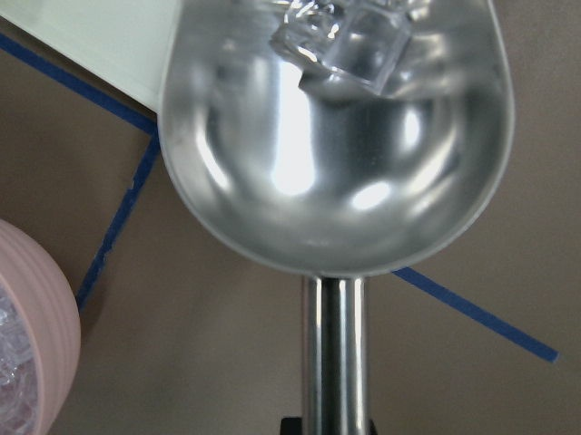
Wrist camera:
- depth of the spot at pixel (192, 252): 0.314 metres.
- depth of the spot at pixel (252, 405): 0.330 metres.
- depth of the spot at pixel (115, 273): 0.323 metres.
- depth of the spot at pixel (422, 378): 0.310 metres.
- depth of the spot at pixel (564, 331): 0.293 metres.
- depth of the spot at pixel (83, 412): 0.347 metres.
